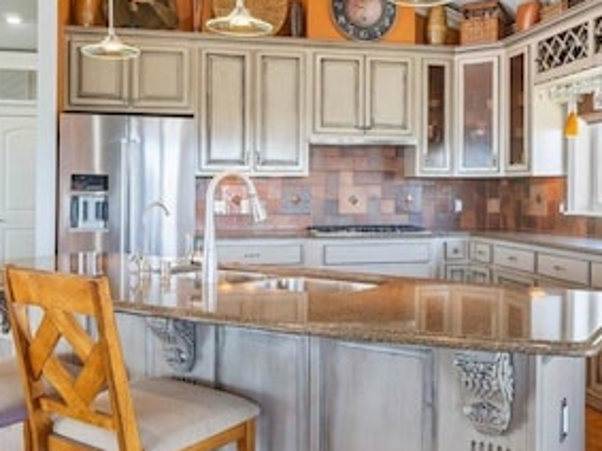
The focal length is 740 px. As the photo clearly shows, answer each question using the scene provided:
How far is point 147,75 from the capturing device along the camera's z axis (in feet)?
16.9

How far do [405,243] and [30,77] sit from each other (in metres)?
4.74

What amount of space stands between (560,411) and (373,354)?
50 centimetres

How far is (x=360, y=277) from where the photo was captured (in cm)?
253

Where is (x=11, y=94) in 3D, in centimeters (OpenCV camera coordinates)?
(-284, -132, 787)

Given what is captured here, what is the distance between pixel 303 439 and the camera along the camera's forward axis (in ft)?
6.84

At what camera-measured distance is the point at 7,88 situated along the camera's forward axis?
310 inches

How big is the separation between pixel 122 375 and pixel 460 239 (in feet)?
11.9

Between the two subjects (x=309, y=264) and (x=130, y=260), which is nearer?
(x=130, y=260)

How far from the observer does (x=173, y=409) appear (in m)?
1.99

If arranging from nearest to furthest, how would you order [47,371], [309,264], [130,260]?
[47,371] < [130,260] < [309,264]

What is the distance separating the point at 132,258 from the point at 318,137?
245 cm

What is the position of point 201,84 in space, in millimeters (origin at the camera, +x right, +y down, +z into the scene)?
(-658, -968, 5161)

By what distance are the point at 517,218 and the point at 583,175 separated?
812mm

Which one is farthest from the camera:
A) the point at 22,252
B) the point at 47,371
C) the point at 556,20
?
the point at 22,252

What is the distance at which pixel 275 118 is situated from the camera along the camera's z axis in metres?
5.21

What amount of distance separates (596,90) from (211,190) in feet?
9.33

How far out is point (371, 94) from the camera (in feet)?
17.0

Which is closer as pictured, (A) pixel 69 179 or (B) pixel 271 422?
(B) pixel 271 422

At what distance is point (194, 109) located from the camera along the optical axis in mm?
5168

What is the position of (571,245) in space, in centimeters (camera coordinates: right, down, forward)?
(149, 11, 389)

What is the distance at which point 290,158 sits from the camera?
17.1 ft
